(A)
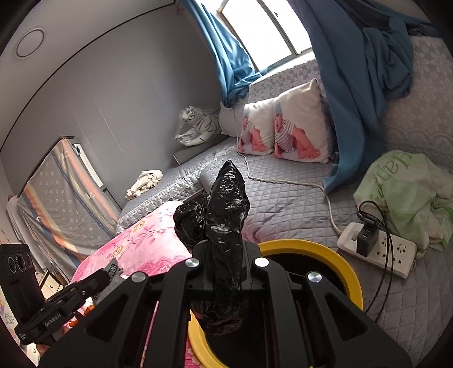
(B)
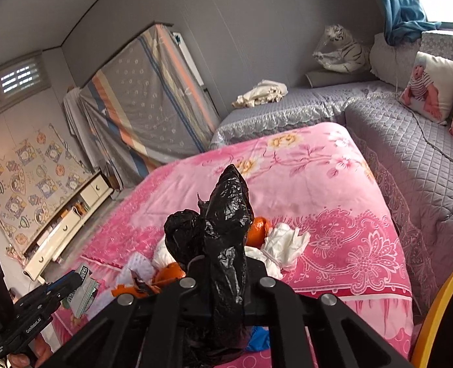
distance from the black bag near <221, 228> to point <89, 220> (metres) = 3.055
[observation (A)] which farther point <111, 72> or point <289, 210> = point <111, 72>
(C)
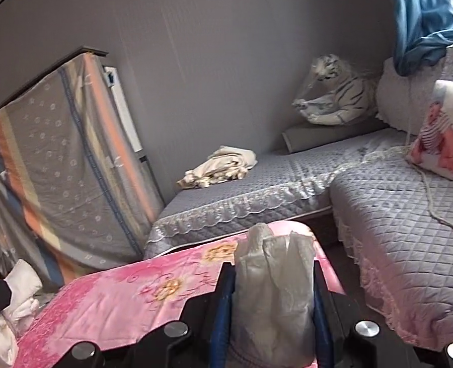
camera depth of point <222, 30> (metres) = 2.194
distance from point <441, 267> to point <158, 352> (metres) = 0.655
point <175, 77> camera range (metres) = 2.331
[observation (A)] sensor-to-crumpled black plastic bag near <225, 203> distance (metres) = 0.101
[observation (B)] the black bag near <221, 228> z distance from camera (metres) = 0.095
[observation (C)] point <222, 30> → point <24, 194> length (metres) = 2.062
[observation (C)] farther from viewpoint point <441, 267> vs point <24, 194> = point <24, 194>
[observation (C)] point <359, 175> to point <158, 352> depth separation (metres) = 1.116
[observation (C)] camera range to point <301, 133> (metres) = 2.068
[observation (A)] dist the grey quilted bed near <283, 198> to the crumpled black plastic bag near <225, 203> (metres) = 0.549
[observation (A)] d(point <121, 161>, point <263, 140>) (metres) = 1.968
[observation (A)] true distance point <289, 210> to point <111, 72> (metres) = 2.763
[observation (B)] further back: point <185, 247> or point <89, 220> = point <89, 220>
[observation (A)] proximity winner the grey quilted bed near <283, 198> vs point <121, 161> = grey quilted bed near <283, 198>
